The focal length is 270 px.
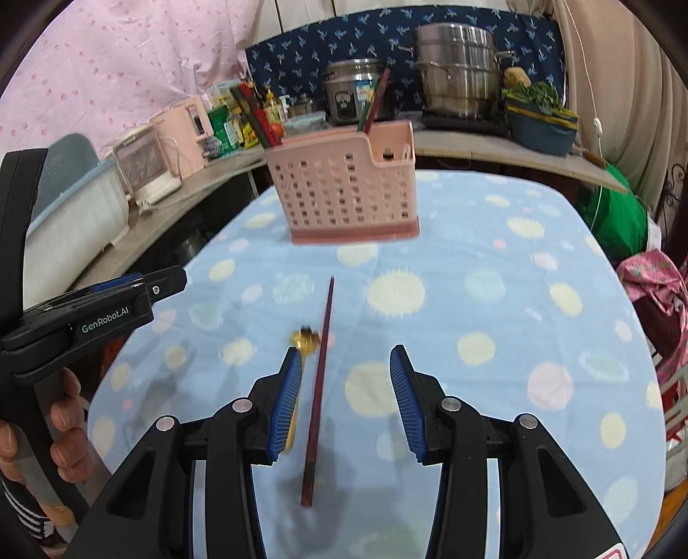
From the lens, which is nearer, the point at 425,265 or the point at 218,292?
the point at 425,265

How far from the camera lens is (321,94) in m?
1.026

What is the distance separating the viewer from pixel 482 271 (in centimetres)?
27.3

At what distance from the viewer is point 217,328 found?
11.23 inches

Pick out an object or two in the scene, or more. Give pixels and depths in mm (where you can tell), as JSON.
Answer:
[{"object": "spoon", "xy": [303, 344]}, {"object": "worktop", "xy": [494, 241], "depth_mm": 308}, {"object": "basket", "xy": [344, 189], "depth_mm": 309}]

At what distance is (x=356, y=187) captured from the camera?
30.6 cm

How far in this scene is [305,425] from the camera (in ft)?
0.626

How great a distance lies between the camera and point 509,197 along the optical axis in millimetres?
393

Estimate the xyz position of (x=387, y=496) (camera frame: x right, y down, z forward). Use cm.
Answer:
(2.8, 14.2, 14.1)

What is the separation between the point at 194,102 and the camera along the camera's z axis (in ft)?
1.813

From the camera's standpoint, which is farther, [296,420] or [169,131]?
[169,131]

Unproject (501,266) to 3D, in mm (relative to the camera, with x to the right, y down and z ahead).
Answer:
(182, -26, 273)

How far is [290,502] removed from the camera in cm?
14.4

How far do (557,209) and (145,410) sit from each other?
68.1 cm

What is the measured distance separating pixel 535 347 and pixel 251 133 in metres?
1.148

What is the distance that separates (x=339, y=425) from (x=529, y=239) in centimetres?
33.3

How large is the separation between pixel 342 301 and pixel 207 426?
0.721 feet

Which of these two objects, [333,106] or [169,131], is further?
[333,106]
